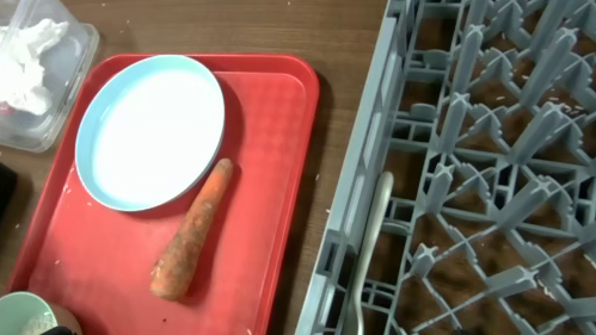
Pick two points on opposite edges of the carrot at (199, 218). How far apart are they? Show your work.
Actual span ≈ 14.2 cm
Opposite edges: (161, 296), (229, 160)
Span in pixels = √((229 − 161)² + (296 − 160)²) = 152 px
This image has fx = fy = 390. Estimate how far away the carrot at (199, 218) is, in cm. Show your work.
Distance = focal length × actual span ÷ span in pixels = 390 × 14.2 ÷ 152 = 36.4 cm
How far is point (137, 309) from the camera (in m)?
0.38
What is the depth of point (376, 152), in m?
0.30
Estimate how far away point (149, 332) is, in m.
0.37
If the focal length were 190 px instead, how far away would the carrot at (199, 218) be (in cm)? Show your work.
Distance = focal length × actual span ÷ span in pixels = 190 × 14.2 ÷ 152 = 17.8 cm
